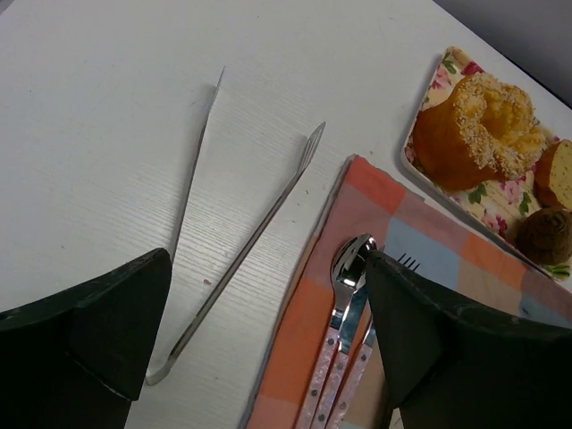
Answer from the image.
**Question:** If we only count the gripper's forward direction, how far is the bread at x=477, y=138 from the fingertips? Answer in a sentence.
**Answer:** The bread at x=477, y=138 lies ahead of the gripper tips, along the gripper axis, by 0.207 m.

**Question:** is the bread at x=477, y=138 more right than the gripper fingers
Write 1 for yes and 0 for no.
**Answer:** 1

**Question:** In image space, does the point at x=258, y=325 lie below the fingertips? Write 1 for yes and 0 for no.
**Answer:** 1.

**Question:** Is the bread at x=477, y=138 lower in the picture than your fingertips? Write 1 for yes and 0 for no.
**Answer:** 0.

